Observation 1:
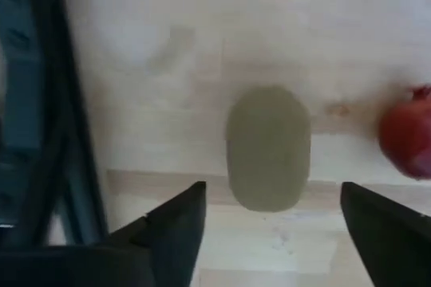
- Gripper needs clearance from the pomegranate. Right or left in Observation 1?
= left
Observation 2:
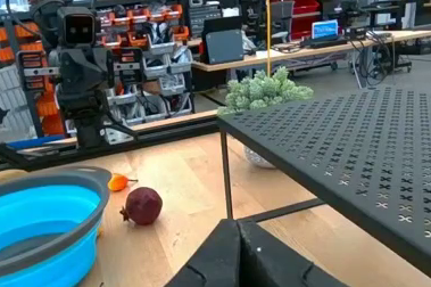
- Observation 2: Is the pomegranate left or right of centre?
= left
